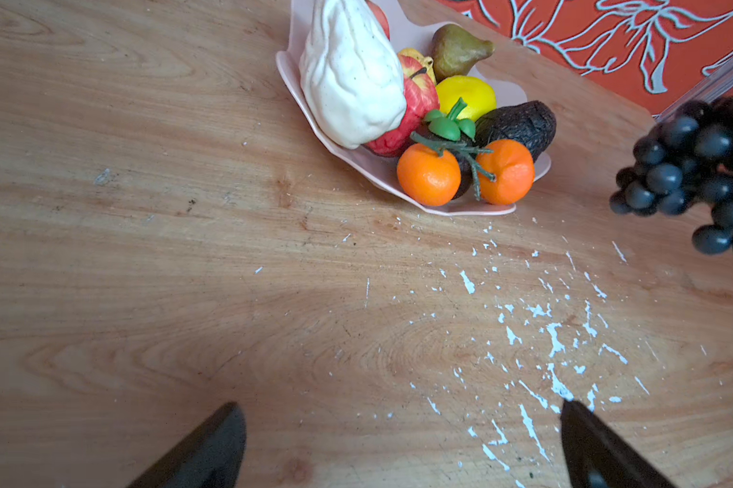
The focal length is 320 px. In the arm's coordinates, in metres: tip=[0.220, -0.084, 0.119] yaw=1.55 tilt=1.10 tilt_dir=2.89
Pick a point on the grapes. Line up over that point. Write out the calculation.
Grapes: pixel (715, 141)
Where the gripper would land: (316, 437)
Offset right in the picture ~ 0.199 m
Offset up in the picture ~ 0.150 m
Picture right, in the arm's axes = (cos(yaw), sin(yaw)) = (cos(1.55), sin(1.55)) = (0.021, 1.000)
Picture up, in the arm's axes = (-sin(yaw), cos(yaw)) = (-1.000, 0.021)
Move = offset right * picture right + offset up * picture up = 0.199 * (0.021, 1.000) + 0.150 * (-1.000, 0.021) = (-0.146, 0.202) m
New position = tip + move = (0.220, -0.084) + (-0.146, 0.202) = (0.074, 0.118) m
Length of the move = sqrt((-0.146)**2 + 0.202**2) = 0.249 m
Lined up before the move (within 0.02 m)? 0.249 >= 0.02, so no
